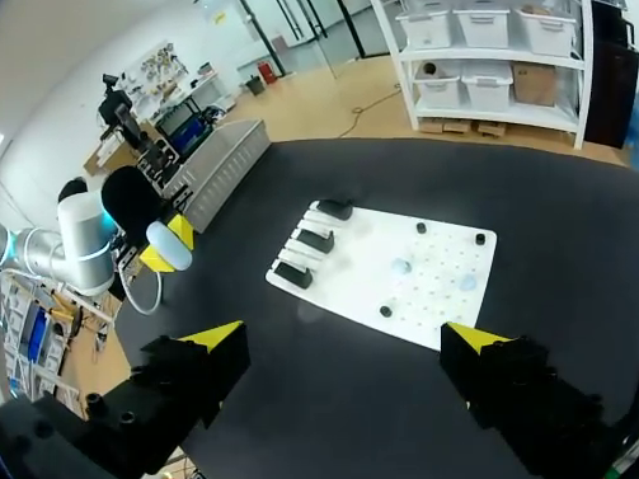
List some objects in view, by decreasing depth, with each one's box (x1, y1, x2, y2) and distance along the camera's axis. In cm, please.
white storage bin: [414, 62, 461, 109]; 140.8 cm
white storage bin: [462, 61, 513, 112]; 122.5 cm
white metal shelf: [415, 98, 578, 133]; 116.6 cm
cardboard box: [512, 62, 558, 107]; 116.4 cm
white metal shelf: [399, 44, 586, 70]; 114.2 cm
white storage bin: [396, 3, 451, 48]; 111.7 cm
white pegboard: [266, 202, 497, 351]; 31.9 cm

